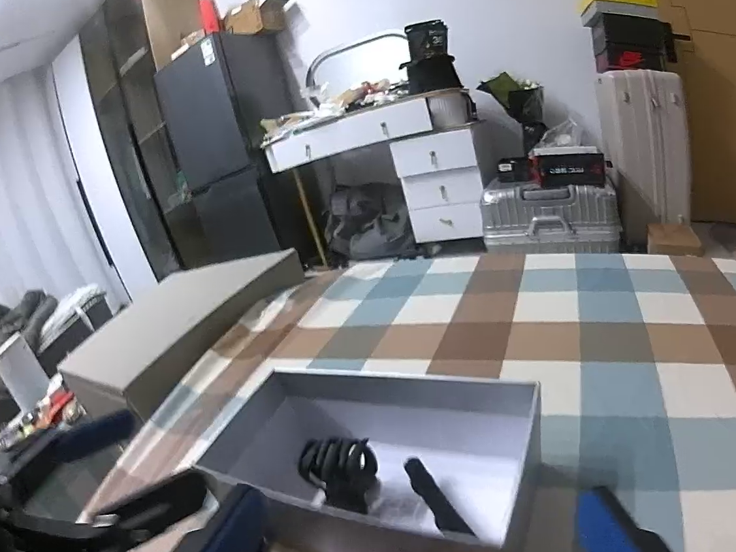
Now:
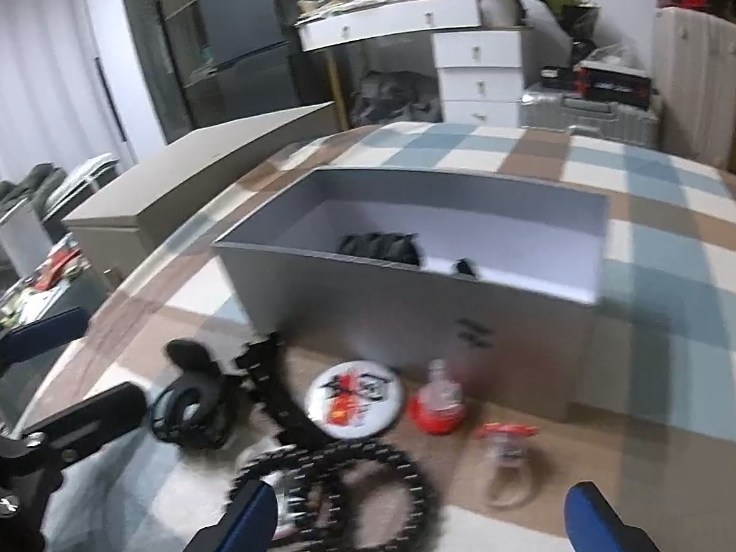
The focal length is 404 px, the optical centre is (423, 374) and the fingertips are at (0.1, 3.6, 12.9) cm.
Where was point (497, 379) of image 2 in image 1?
out of view
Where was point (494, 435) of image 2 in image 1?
out of view
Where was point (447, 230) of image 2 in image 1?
[397, 424]
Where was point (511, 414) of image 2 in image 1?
out of view
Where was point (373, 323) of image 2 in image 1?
[338, 537]
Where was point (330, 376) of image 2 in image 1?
out of view
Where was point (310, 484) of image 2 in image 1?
out of view
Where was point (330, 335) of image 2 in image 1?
[303, 539]
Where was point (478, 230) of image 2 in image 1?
[424, 422]
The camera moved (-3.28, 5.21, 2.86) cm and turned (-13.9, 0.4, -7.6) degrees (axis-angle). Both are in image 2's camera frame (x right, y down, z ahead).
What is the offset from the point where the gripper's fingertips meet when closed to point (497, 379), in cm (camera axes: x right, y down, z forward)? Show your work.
Match in image 1: out of view, so can't triangulate
Depth by eye ≈ 16.3 cm
Right of the camera = (x − centre x) × depth / focal length = (497 − 423) × 16.3 / 404 = 3.0 cm
Down from the camera = (y − centre y) × depth / focal length = (379 − 374) × 16.3 / 404 = 0.2 cm
Offset = (right, down, depth) − fingertips = (3.0, 0.2, 16.3) − (0.1, 3.6, 12.9) = (2.9, -3.4, 3.4) cm
Would closing now pinch that exact spot? no
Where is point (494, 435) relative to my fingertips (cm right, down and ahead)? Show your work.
Match in image 1: out of view, so can't triangulate
Depth by eye ≈ 14.6 cm
Right of the camera = (x − centre x) × depth / focal length = (494 − 423) × 14.6 / 404 = 2.6 cm
Down from the camera = (y − centre y) × depth / focal length = (435 − 374) × 14.6 / 404 = 2.2 cm
Offset = (right, down, depth) − fingertips = (2.6, 2.2, 14.6) − (0.1, 3.6, 12.9) = (2.5, -1.4, 1.7) cm
Would closing now pinch that exact spot? no
